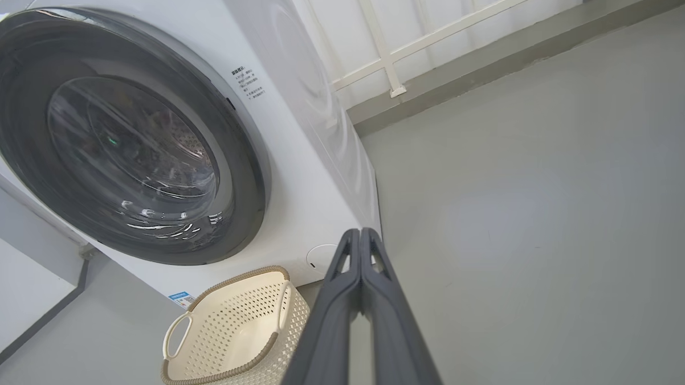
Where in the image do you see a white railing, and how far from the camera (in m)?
(384,60), 1.079 m

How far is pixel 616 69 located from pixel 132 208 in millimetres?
1307

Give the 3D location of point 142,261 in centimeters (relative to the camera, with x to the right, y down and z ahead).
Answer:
(-46.0, 16.0, 65.1)

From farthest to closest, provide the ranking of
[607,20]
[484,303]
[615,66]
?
1. [607,20]
2. [615,66]
3. [484,303]

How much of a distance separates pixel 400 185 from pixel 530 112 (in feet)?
1.469

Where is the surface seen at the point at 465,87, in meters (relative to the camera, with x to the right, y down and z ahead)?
(0.503, -0.432, 1.126)

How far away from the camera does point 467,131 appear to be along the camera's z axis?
0.899 meters

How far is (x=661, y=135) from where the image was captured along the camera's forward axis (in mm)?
531

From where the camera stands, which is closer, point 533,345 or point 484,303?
point 533,345

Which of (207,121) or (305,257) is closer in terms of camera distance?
(207,121)

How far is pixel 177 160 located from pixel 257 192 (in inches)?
8.10

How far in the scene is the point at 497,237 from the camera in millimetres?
549

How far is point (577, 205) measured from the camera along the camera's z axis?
515 millimetres

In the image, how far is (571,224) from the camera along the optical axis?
0.493m

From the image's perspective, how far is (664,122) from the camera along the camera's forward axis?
1.807ft

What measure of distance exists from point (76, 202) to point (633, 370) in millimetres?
917

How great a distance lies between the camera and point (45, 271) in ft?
4.213

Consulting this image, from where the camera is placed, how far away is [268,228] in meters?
0.572
